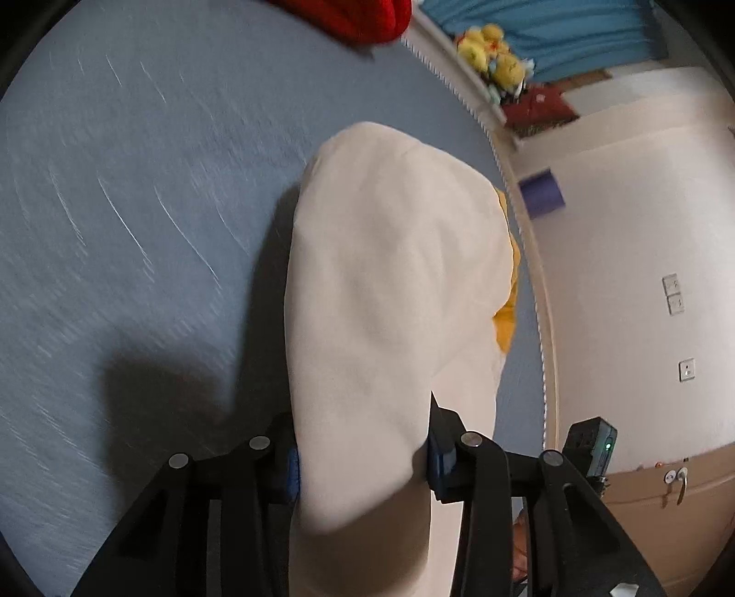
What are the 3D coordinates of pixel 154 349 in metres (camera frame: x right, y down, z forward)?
(-0.120, 0.021, 0.128)

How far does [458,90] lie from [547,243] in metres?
0.848

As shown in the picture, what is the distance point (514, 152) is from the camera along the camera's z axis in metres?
1.182

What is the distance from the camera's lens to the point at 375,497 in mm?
78

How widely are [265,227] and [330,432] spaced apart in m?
0.163

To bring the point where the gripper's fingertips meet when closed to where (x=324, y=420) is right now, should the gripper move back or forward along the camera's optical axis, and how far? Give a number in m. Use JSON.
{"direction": "back", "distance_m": 0.044}

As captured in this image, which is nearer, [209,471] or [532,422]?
[209,471]

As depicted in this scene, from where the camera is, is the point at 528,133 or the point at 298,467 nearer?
the point at 298,467

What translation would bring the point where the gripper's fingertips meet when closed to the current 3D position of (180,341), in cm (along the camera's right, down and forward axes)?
(-10.9, -1.7, 1.0)

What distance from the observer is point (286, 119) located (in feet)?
0.752

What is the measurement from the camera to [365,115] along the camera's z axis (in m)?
0.348

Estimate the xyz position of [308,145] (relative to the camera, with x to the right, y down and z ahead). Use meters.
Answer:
(-0.055, -0.164, 0.241)

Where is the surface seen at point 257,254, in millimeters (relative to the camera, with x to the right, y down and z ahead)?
(-76, -40, 188)

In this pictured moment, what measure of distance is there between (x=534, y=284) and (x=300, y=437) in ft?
3.341

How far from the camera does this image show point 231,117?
7.16 inches

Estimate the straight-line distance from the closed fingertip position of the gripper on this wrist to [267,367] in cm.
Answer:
8.0

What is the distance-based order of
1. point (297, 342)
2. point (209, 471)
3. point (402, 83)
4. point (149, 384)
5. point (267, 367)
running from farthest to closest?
1. point (402, 83)
2. point (267, 367)
3. point (149, 384)
4. point (297, 342)
5. point (209, 471)

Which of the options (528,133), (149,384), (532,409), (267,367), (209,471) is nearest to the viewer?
(209,471)

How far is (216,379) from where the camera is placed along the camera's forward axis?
15.2 cm

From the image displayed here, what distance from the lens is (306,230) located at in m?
0.113

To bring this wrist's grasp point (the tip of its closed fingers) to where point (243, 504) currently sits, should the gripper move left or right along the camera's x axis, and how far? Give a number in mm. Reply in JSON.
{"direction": "left", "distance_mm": 29}

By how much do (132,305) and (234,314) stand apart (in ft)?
0.223

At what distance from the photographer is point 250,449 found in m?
0.075

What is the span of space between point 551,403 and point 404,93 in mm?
1037

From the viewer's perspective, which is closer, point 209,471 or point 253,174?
point 209,471

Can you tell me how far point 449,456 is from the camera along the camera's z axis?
0.246 feet

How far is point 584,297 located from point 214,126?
1.400 m
